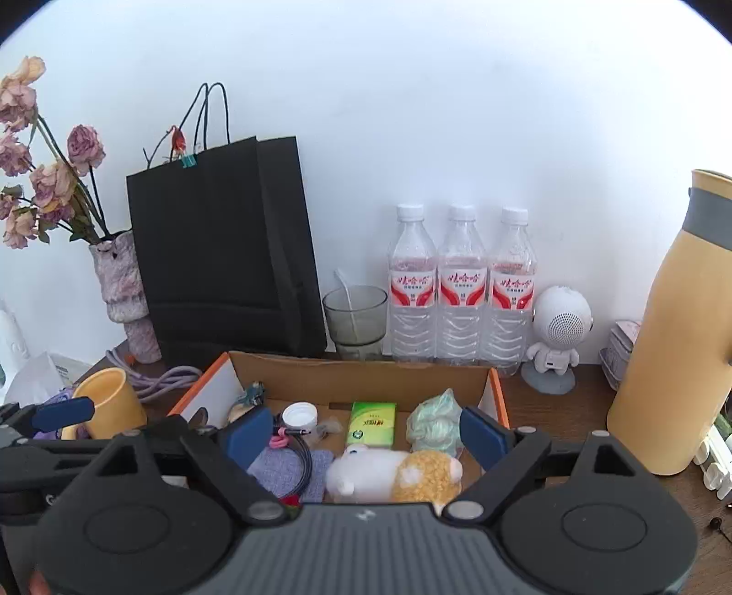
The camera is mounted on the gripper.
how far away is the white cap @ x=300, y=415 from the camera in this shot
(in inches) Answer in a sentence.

From where the picture was taken, the white cap @ x=300, y=415 is about 15.1 inches away.

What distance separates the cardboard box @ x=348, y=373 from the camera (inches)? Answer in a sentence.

The cardboard box @ x=348, y=373 appears at a camera distance of 15.4 inches.

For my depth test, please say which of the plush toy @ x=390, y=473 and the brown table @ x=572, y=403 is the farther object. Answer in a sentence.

In terms of distance to the camera, between the plush toy @ x=390, y=473 and the brown table @ x=572, y=403 the larger belongs to the brown table.

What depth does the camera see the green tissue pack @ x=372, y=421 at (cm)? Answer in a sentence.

Measured from the camera, the green tissue pack @ x=372, y=421 is 36.4 centimeters away.

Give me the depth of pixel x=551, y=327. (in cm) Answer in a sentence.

Relative to the camera, pixel x=551, y=327 sits at a depth of 37.4 centimeters.

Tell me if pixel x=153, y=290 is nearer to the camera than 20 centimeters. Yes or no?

no

